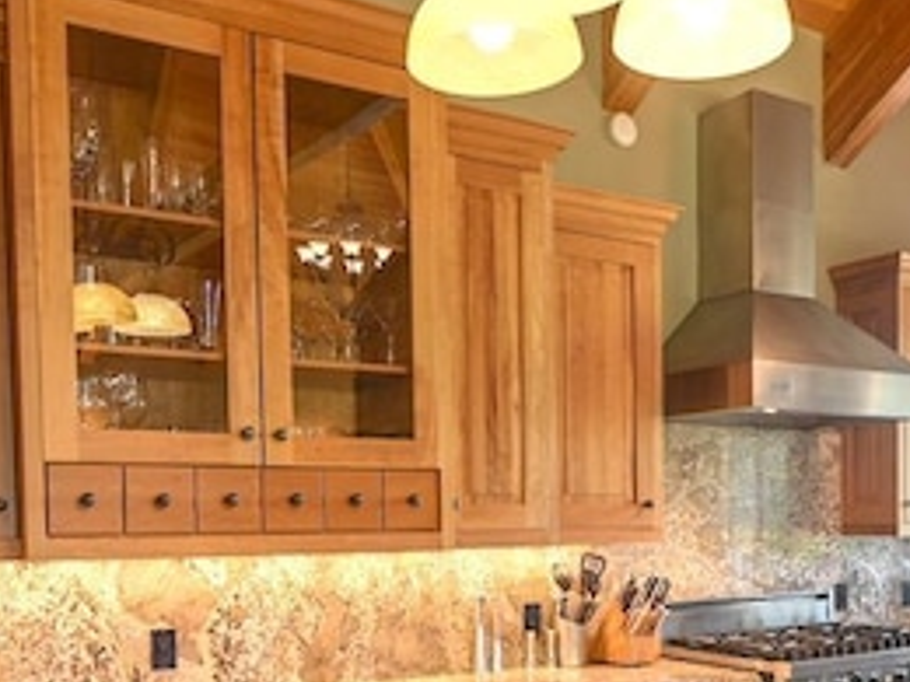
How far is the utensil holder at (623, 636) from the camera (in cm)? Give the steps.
Endpoints: (587, 642), (662, 642)
True size ≈ 25.8 cm
Size in pixels = 662 - 587 = 75 px
Focal length ≈ 1040 px
Depth = focal length × true size / size in pixels = 1040 × 25.8 / 75 = 357.8 cm
